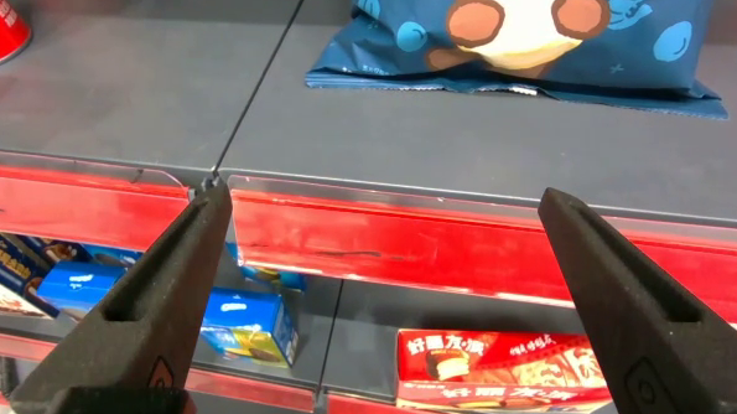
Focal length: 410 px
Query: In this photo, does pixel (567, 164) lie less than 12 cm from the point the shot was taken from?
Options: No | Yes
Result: No
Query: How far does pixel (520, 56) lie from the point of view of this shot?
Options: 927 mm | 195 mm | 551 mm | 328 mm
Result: 195 mm
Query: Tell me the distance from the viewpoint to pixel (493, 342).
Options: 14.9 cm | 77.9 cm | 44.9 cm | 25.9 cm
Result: 44.9 cm
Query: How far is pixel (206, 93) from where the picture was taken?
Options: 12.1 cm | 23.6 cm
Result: 23.6 cm
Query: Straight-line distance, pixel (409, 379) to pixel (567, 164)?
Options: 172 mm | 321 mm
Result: 321 mm
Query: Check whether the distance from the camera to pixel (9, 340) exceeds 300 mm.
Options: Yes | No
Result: Yes
